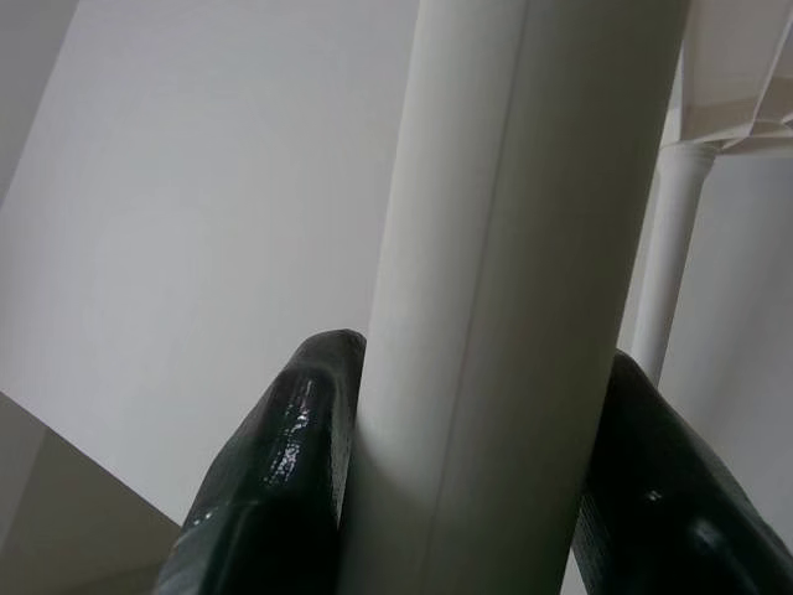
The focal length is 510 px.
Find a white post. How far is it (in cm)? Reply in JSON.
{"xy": [535, 98], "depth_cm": 5.5}
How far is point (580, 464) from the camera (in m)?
0.063
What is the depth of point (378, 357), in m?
0.064
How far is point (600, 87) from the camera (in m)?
0.055
